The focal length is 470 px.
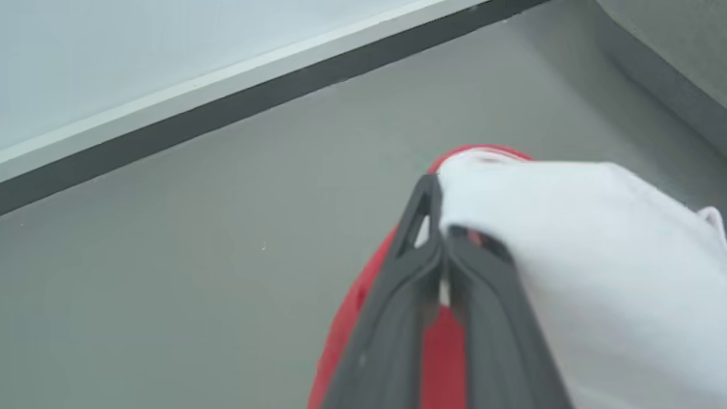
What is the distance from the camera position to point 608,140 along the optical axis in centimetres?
48.5

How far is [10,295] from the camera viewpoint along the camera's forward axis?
18.02 inches

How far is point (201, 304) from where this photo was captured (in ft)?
1.44

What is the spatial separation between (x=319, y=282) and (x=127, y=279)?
171mm

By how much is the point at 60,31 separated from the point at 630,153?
54.8 centimetres

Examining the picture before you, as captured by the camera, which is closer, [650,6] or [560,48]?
[650,6]

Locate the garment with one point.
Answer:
(652, 325)

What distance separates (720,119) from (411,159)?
30.5 cm

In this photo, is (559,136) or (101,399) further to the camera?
(559,136)

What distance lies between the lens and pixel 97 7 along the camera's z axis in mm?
403

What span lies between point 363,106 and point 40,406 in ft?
1.28

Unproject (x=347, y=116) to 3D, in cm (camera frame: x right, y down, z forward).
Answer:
(-1.7, -10.0, 53.3)

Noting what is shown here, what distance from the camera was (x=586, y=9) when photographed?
1.929ft

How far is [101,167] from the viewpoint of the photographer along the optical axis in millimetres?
514

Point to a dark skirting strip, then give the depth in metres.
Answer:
(208, 113), 0.525 metres

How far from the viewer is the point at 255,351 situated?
414 mm

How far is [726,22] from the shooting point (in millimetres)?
330

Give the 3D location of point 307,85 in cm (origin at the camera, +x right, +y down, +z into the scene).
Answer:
(-6.3, -13.8, 54.8)
